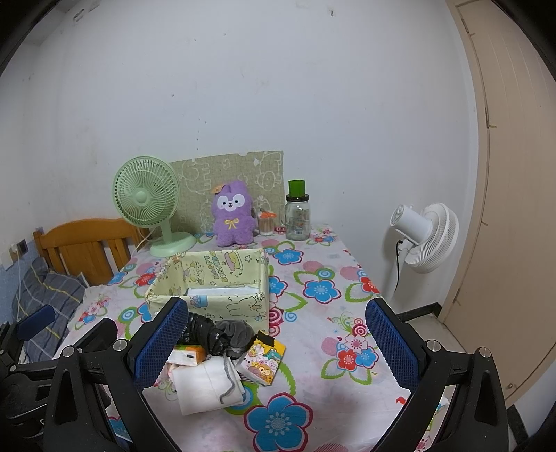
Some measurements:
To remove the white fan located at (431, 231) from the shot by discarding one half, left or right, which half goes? right
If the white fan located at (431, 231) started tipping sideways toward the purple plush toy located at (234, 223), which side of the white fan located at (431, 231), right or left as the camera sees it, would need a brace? left
